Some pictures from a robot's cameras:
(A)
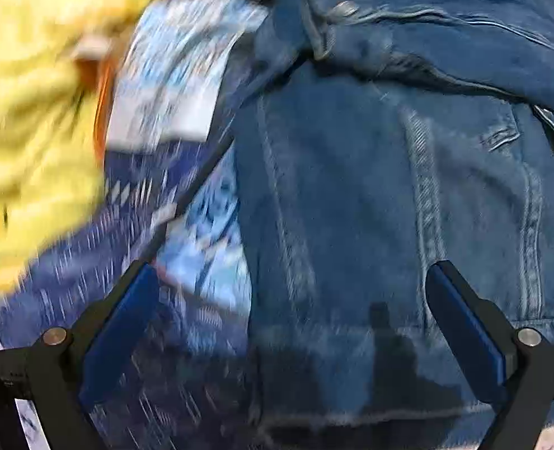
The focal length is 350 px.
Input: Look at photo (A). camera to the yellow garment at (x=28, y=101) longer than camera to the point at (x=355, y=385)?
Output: yep
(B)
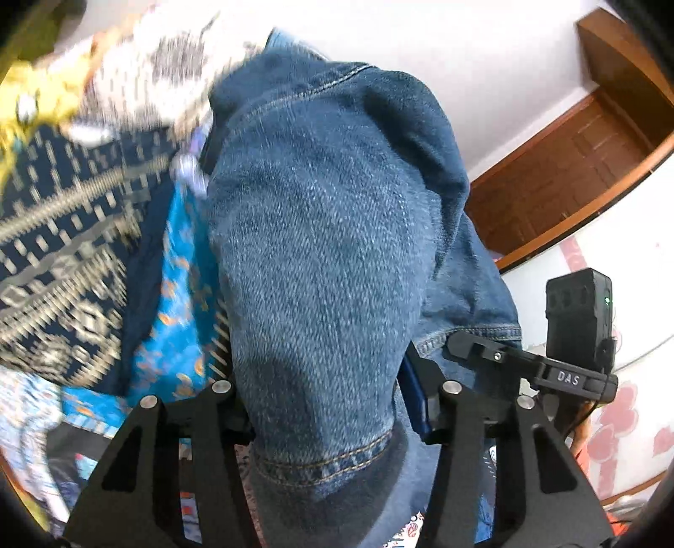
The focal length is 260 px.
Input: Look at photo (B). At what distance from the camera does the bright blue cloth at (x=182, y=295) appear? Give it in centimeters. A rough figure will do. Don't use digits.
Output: seventeen centimetres
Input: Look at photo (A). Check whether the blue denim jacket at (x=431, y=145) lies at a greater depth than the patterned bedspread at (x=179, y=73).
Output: nope
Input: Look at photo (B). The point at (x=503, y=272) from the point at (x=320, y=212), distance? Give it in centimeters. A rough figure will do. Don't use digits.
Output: one hundred thirty-eight centimetres
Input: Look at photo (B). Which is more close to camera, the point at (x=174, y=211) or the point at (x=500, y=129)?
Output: the point at (x=174, y=211)
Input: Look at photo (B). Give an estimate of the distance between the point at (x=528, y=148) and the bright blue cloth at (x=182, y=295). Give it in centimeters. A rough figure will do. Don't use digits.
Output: two hundred thirty-four centimetres
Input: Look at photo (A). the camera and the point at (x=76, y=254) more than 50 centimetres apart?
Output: nope
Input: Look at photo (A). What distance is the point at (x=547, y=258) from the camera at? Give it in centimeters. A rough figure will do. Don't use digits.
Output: fourteen centimetres
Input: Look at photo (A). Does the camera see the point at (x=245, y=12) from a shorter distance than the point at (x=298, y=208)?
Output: nope
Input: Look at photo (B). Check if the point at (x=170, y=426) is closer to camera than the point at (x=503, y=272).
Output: yep
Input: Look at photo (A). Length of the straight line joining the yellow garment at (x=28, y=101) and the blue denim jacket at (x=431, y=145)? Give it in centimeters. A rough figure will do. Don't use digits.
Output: twenty-nine centimetres
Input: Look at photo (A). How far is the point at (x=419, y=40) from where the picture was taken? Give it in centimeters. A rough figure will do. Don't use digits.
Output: twenty-one centimetres
